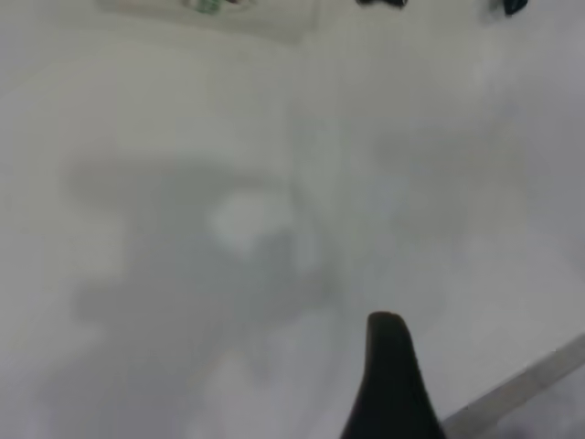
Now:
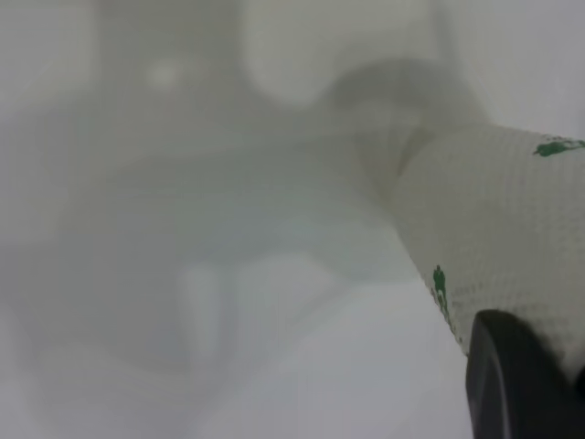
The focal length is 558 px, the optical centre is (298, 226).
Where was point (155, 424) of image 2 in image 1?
[29, 257]
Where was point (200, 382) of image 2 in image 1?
[63, 221]
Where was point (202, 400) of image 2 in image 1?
[66, 237]
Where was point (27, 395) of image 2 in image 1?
out of view
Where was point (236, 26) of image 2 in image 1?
out of view
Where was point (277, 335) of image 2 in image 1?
[122, 182]
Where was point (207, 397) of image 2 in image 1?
[69, 234]
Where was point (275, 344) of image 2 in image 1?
[122, 190]
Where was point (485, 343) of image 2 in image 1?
on the gripper
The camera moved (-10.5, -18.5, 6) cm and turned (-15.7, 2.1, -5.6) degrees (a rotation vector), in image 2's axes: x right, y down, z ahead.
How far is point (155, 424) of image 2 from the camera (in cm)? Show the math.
In image 1: (29, 257)
Lens distortion: small
Corrected for the turn = (29, 257) rotated by (15.7, -2.1, 5.6) degrees = (1, 72)
Shift in y = 72 - 424 = -352 px
Pixels from centre = 72 - 226 = -154 px
Depth = (focal length * move down - pixels from centre * move ahead) / shift = (558 * (-18.5) - (-154) * 6) / (-352) = (-10323 - (-924)) / (-352) = -9399 / (-352) = 26.7 cm
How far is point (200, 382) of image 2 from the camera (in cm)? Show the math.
In image 1: (63, 221)
Lens distortion: small
Corrected for the turn = (63, 221) rotated by (15.7, -2.1, 5.6) degrees = (36, 36)
Shift in y = 36 - 382 = -346 px
Pixels from centre = 36 - 226 = -190 px
Depth = (focal length * move down - pixels from centre * move ahead) / shift = (558 * (-18.5) - (-190) * 6) / (-346) = (-10323 - (-1140)) / (-346) = -9183 / (-346) = 26.5 cm
